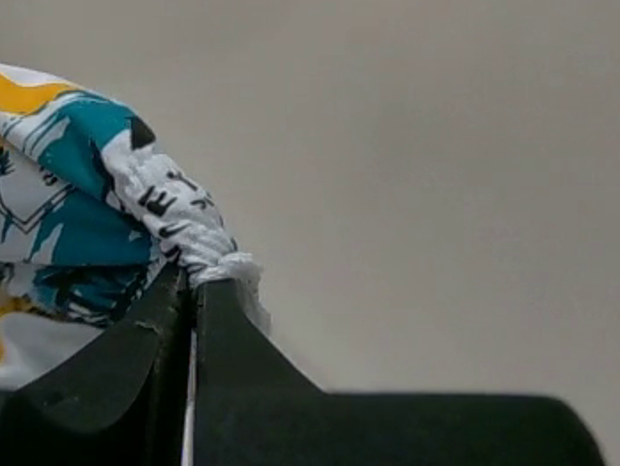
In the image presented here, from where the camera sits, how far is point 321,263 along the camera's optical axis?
731 millimetres

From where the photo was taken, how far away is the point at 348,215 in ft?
2.230

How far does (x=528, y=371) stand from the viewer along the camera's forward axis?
630 mm

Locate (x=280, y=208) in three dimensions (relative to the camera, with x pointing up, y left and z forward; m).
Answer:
(0.026, 0.032, 0.733)

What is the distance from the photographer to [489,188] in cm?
57.5

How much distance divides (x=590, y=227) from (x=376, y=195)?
0.185 meters

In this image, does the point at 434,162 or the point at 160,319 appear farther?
the point at 434,162

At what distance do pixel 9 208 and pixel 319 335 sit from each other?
2.112 ft

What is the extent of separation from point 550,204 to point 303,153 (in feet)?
0.768

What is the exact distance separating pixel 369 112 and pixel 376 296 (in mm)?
191

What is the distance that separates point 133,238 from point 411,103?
1.539ft

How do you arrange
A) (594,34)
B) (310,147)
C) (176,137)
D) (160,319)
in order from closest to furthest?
(160,319), (594,34), (310,147), (176,137)

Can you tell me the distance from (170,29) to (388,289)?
0.353 m

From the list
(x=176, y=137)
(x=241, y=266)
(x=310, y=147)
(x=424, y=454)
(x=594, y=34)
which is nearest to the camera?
(x=424, y=454)

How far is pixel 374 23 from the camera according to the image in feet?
1.881

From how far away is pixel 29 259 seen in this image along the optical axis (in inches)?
5.96

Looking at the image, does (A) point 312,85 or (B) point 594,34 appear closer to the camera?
(B) point 594,34

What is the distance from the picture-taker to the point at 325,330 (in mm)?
773

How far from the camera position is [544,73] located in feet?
1.679

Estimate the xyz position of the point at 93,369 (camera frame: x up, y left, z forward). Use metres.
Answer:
(-0.017, 0.027, 0.085)

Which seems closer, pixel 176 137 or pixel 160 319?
pixel 160 319

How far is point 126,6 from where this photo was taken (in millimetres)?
751

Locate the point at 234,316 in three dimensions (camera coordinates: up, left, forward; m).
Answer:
(-0.013, 0.012, 0.107)
